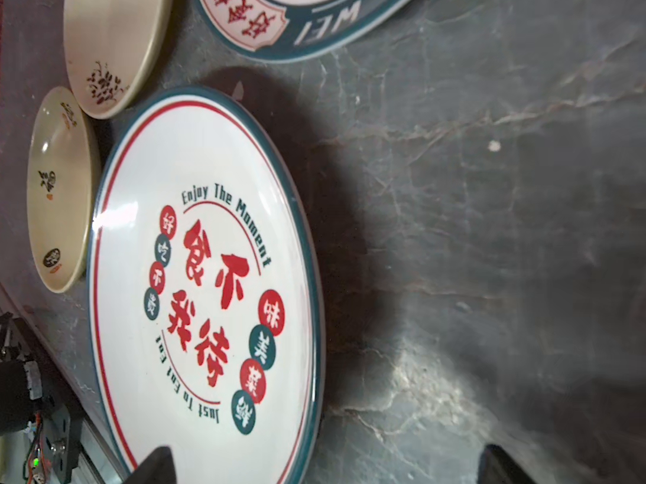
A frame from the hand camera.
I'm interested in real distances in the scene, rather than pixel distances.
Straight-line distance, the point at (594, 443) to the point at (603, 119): 7.6 cm.
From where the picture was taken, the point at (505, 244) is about 11.4 cm away.
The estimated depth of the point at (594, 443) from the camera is 10.0 cm.
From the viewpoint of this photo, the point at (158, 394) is 23.2 cm away.
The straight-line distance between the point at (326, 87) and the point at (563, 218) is 9.6 cm.
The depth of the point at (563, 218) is 10.5 cm.
